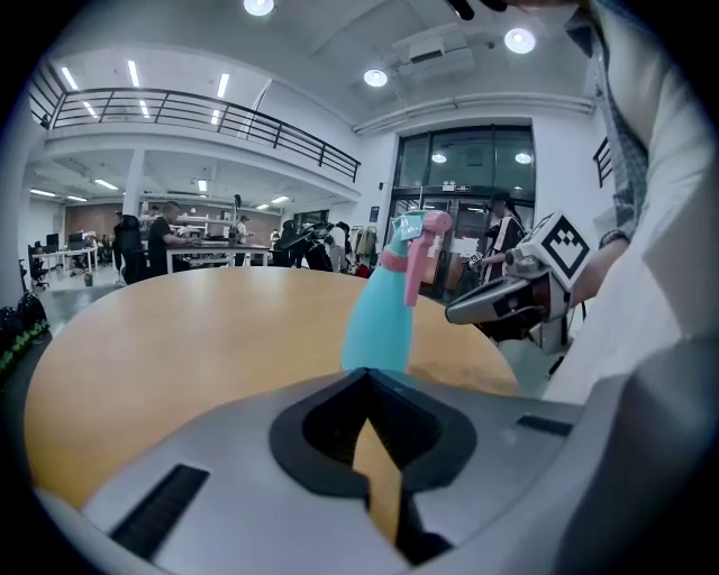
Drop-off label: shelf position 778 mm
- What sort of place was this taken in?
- It was taken in a large indoor workspace with a railed balcony.
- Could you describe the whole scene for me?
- A gripper in the foreground faces a turquoise and pink spray bottle on a round table, while a second gripper bearing a black-and-white marker is held at the right. Behind them is a bright, high-ceilinged workspace with several people, desks and a railed upper level. Large glass doors and windows stand at the back.
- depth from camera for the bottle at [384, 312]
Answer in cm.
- 14.4 cm
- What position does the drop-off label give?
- 778 mm
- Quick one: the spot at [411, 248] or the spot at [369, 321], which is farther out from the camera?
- the spot at [369, 321]
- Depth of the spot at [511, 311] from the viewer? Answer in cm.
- 13.8 cm
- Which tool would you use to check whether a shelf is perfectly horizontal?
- A spirit level
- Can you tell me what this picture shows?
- A turquoise spray bottle with a pink trigger stands on a round wooden table in front of a gripper, with a busy two-level workspace behind it.
